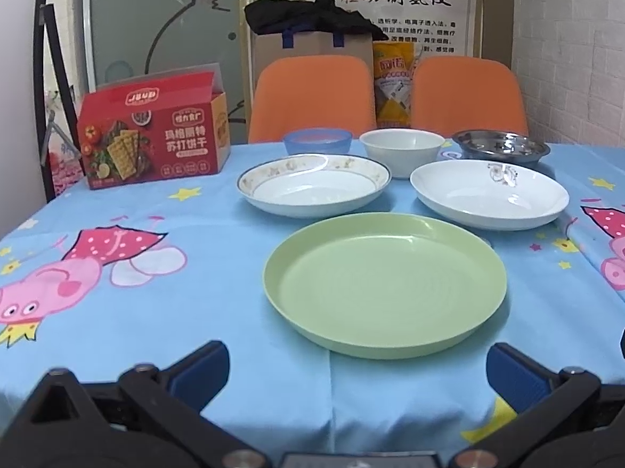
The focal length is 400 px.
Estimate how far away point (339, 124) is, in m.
1.06
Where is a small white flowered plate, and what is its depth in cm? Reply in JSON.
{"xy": [303, 186], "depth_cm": 48.6}
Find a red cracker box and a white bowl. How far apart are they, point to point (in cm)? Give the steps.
Red cracker box: pixel (158, 126), depth ≈ 49.8 cm
White bowl: pixel (404, 150), depth ≈ 47.4 cm
Gap across the image ≈ 34.9 cm
Depth gap = 49.8 - 47.4 = 2.4 cm
Distance = √(gap across the image² + depth gap²) = √(34.9² + 2.4²) = 35.0 cm
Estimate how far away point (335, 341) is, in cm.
22.6
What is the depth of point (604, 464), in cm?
5.2
